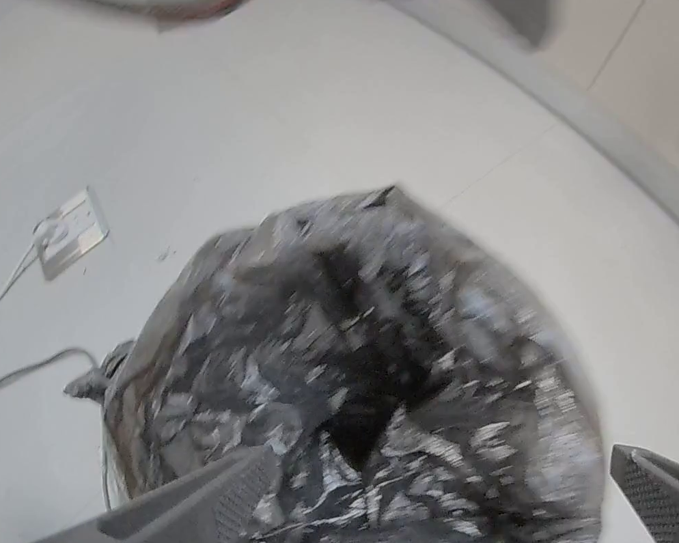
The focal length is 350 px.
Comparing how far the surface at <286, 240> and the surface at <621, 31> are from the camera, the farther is the surface at <621, 31>.
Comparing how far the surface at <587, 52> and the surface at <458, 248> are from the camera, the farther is the surface at <587, 52>.
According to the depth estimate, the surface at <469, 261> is 7.0 inches from the camera.
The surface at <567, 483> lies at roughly 5.1 inches from the camera.
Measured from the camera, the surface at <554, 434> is 5.6 inches away.
